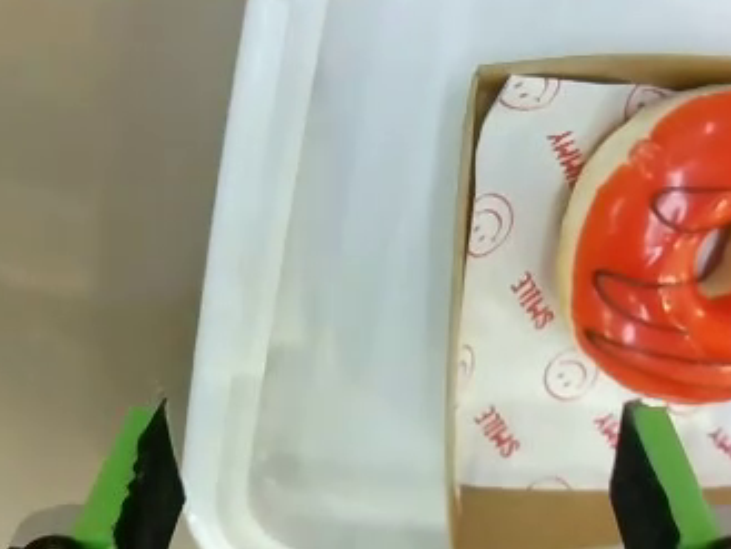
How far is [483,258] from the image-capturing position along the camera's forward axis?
224 mm

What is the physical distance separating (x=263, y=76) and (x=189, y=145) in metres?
0.040

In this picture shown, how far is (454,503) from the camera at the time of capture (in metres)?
0.233

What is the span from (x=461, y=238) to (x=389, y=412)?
2.43 inches

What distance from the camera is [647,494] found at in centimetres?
11.7

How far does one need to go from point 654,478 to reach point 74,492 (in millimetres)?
201

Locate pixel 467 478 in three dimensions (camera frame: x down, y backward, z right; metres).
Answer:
(0.066, -0.251, 0.032)

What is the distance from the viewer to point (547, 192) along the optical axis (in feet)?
0.719

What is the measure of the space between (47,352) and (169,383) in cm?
3.9

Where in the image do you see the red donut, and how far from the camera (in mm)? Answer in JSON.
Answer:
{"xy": [709, 250], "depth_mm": 210}

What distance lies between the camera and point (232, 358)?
0.699 feet

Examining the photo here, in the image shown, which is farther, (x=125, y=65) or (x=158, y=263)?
(x=158, y=263)

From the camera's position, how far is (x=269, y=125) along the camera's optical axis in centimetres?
19.2

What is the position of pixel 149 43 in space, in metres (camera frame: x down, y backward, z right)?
(-0.062, -0.206, -0.059)

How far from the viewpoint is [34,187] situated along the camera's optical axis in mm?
216

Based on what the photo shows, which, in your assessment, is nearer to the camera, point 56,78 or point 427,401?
point 56,78

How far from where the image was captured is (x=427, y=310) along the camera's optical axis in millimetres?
231

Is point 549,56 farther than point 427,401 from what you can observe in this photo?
No
